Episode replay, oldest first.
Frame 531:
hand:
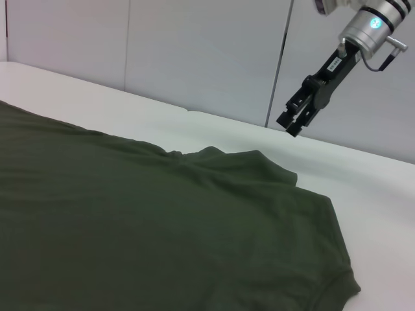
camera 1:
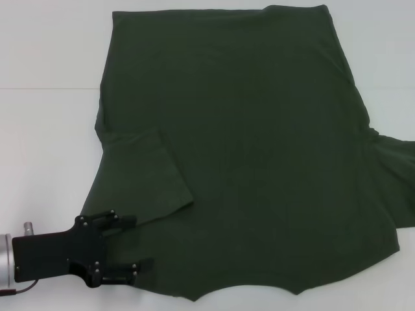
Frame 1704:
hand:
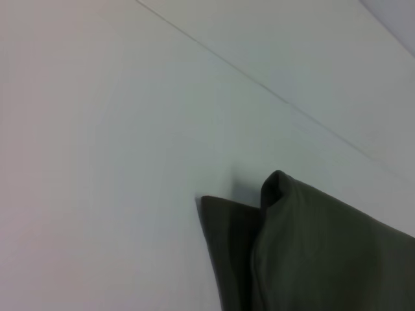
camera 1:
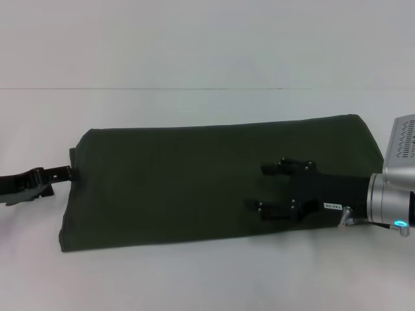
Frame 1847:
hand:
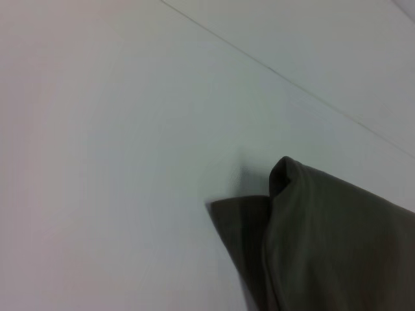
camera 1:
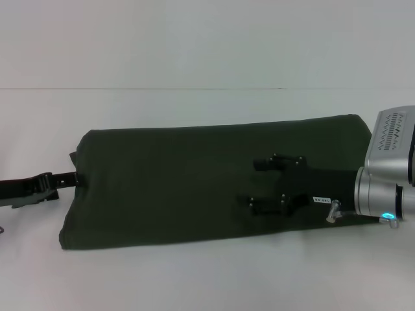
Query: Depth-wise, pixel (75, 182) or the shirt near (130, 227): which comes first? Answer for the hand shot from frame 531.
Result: The nearer one is the shirt near (130, 227).
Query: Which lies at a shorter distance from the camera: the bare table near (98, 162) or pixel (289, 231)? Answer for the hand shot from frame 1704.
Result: The bare table near (98, 162) is closer.
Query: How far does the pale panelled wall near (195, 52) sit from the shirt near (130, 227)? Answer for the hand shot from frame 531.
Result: Straight line: 572 millimeters.
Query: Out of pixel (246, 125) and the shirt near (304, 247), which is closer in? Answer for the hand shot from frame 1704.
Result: the shirt near (304, 247)
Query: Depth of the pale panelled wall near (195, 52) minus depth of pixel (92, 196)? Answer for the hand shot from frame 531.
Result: The pale panelled wall near (195, 52) sits 428 millimeters further back.
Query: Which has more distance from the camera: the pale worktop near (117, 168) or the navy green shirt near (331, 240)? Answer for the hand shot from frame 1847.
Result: The more distant is the navy green shirt.
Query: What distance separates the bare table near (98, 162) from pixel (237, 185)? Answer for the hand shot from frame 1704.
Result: It comes to 110 millimeters.
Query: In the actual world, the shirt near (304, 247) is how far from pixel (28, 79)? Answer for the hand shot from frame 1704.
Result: I'd say 207 millimeters.
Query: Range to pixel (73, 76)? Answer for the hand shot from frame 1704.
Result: The depth is 233 millimeters.
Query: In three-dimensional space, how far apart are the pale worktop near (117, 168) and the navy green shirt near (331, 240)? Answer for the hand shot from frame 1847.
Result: approx 165 millimeters
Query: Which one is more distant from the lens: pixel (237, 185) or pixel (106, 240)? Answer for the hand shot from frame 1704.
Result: That's pixel (237, 185).
